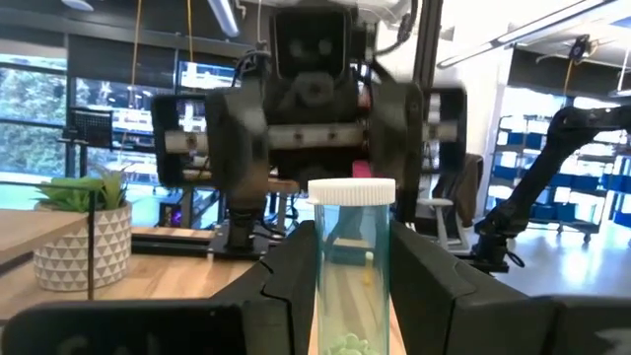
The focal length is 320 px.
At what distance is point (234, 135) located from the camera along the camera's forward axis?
161 mm

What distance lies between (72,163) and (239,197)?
14.849 feet

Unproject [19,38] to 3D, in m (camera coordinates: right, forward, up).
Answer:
(-3.454, 3.657, 1.633)

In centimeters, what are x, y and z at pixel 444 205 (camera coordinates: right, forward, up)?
(87.9, 223.7, -17.6)

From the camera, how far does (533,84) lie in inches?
165.99

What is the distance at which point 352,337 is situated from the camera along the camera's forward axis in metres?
0.092

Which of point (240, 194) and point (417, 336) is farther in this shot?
point (240, 194)

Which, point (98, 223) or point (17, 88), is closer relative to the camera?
point (98, 223)

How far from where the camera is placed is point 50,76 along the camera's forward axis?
3732 millimetres

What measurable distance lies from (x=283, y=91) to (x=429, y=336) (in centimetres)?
16.2

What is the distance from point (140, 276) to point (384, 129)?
1.840ft

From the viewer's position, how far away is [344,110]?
0.640 ft

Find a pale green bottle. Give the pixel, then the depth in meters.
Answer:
(351,266), 0.091 meters

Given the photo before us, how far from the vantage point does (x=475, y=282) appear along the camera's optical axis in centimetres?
6.4

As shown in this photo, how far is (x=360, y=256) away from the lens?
0.091m

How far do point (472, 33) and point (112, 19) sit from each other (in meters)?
4.265

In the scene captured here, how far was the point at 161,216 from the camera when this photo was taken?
240.8 centimetres
